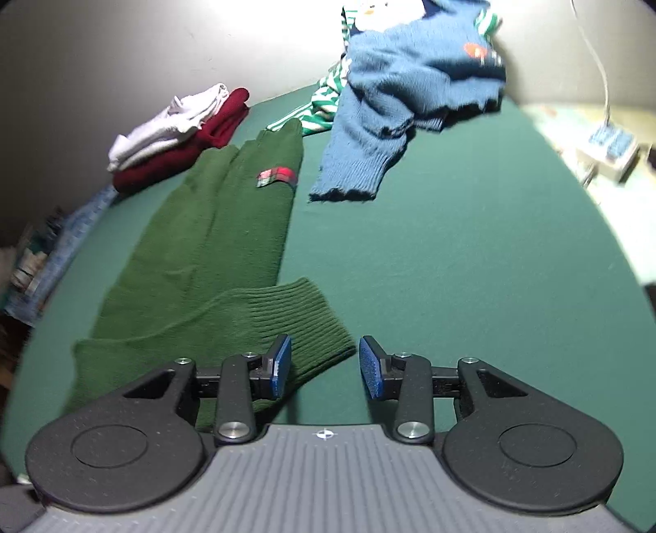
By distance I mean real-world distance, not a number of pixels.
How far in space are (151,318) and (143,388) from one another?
18.5cm

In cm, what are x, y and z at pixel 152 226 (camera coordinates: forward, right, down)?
(32.0, -20.8, -5.0)

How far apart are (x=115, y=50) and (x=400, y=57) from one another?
0.655 meters

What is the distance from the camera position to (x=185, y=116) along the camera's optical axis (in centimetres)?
42.4

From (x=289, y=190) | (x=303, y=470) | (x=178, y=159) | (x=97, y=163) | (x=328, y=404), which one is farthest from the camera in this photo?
(x=97, y=163)

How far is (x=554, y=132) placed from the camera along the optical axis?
41.2cm

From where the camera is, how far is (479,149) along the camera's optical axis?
25.2 centimetres

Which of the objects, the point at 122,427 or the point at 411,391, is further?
the point at 411,391

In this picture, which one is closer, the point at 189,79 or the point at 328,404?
the point at 328,404

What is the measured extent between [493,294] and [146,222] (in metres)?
0.439

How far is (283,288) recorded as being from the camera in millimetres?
200

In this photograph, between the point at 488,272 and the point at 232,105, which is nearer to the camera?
the point at 488,272

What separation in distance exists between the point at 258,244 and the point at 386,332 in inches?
4.83

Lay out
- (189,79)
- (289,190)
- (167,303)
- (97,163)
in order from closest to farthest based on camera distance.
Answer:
(167,303) < (289,190) < (189,79) < (97,163)

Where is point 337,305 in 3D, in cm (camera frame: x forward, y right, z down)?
(19.6, 0.7, 2.4)

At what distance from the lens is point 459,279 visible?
0.581 feet

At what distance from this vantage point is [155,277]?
26.2cm

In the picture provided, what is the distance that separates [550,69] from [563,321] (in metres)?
0.643

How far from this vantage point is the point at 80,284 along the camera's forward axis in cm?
36.2

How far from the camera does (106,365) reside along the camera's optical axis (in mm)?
175

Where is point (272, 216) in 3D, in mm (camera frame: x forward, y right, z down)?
(256, -47, -44)

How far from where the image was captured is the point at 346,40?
44.9cm

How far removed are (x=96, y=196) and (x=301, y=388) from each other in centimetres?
89.9
